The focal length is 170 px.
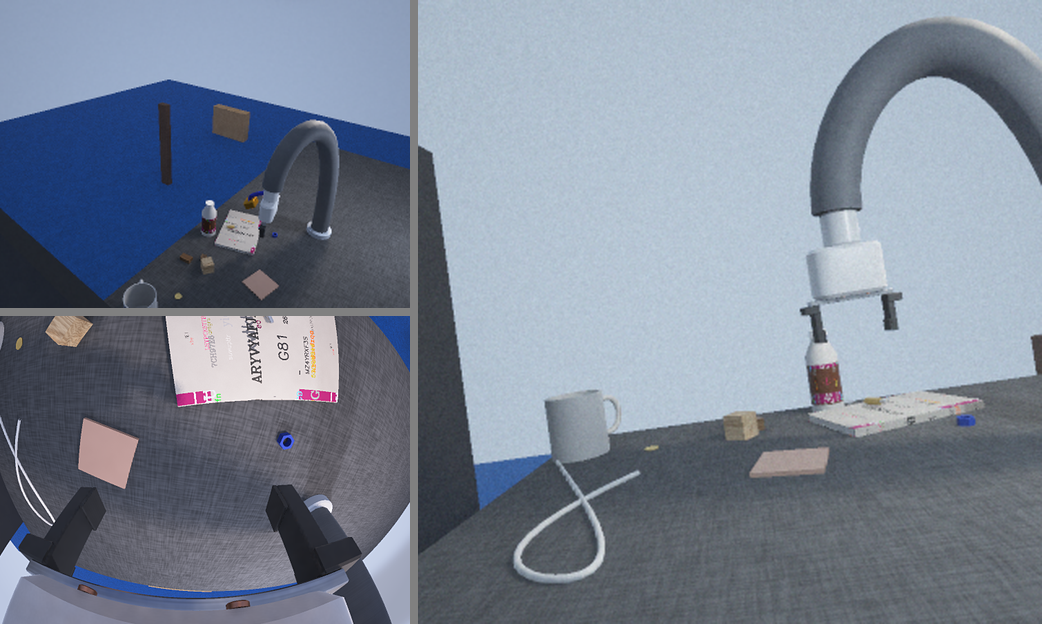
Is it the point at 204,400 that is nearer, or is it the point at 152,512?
the point at 204,400

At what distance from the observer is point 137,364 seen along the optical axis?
15.3 cm

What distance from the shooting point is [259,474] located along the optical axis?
235mm

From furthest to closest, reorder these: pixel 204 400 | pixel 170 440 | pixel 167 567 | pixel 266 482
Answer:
pixel 167 567
pixel 266 482
pixel 170 440
pixel 204 400

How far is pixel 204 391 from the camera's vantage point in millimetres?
165

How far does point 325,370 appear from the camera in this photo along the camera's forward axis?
0.492 ft

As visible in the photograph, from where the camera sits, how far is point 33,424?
16.7 centimetres

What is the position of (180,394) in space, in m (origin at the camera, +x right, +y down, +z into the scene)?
(-0.025, -0.079, 0.165)

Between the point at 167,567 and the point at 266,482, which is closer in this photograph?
the point at 266,482

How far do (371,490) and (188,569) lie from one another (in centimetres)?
50.1

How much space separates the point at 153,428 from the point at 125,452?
0.050 metres

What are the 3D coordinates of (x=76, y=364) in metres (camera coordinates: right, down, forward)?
(-0.159, -0.132, 0.139)

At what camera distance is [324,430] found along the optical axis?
20.3cm

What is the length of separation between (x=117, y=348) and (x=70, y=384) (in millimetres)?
80

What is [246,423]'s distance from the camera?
0.644 ft

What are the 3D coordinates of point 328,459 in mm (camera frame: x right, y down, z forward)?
(202, -17, 228)

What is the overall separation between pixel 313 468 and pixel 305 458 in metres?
0.028

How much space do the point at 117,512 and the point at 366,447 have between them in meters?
0.475

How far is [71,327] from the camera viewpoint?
0.093 meters

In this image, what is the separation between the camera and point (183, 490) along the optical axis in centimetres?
24.2

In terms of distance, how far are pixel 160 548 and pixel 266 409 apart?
312 mm

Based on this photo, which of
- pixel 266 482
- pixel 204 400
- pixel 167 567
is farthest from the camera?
pixel 167 567

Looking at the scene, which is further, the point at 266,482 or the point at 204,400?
the point at 266,482
